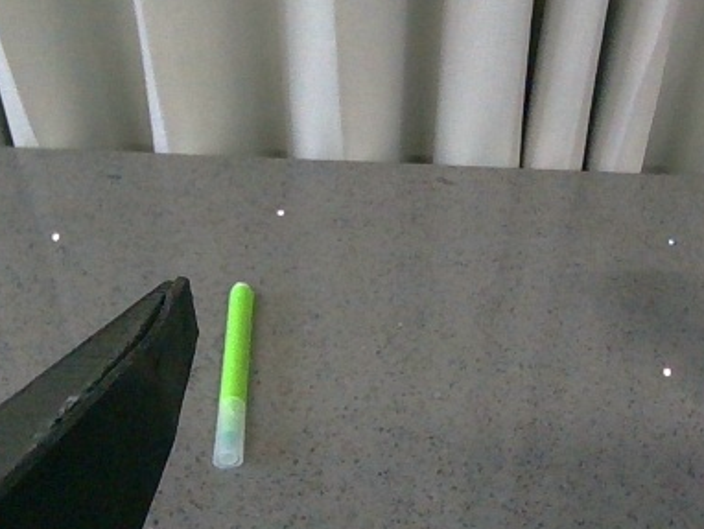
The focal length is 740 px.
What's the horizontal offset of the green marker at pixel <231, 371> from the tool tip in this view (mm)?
119 mm left

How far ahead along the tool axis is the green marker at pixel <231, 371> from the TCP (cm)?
23.4 cm

